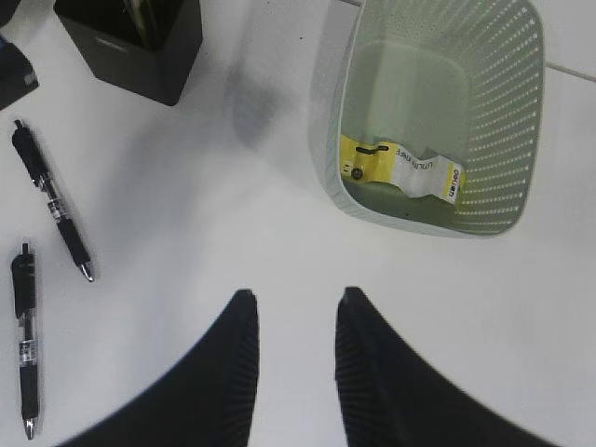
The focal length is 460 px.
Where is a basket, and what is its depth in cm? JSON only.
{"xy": [443, 74], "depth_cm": 45.4}
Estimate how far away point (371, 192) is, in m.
0.42
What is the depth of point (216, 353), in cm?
8.5
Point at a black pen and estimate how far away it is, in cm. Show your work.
Pixel: (25, 144)
Endpoints: (17, 129), (92, 273)
Size in pixels = √((92 - 17)² + (273 - 129)²) = 162 px
True size ≈ 13.3 cm
Depth = focal length · true size / size in pixels = 460 · 13.3 / 162 = 37.8 cm
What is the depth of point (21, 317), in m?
0.35
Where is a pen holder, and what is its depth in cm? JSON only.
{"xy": [100, 25], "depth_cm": 33.3}
